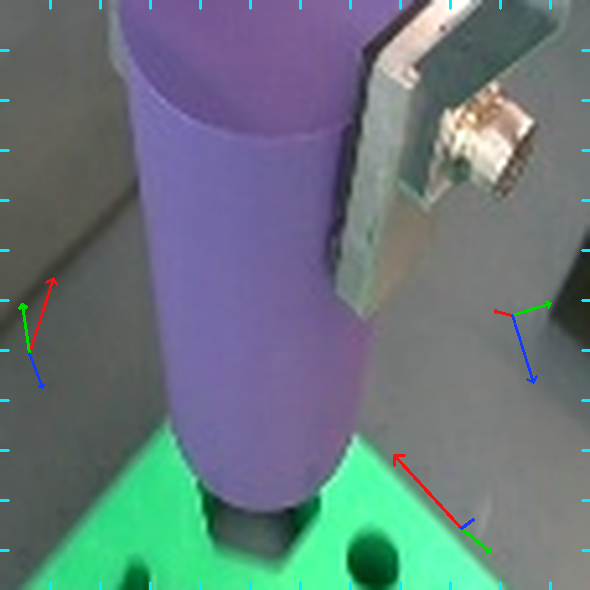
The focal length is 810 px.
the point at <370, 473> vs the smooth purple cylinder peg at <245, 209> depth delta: 21.5 cm.
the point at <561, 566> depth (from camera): 39.4 cm.
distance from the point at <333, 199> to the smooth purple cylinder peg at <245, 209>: 1.5 cm.
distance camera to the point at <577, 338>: 45.2 cm.
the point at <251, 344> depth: 15.8 cm.
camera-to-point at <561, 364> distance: 44.3 cm.
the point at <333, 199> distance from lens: 13.7 cm.
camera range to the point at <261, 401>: 17.2 cm.
